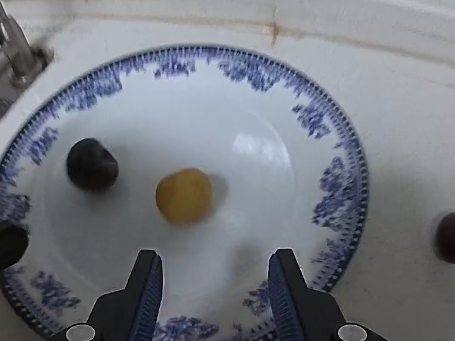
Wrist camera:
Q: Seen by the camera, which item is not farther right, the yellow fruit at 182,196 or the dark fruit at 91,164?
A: the dark fruit
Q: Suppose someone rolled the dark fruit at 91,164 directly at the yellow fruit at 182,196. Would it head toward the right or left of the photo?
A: right
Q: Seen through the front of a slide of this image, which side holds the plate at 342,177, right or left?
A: right
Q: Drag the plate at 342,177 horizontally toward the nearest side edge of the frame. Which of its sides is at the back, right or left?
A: left
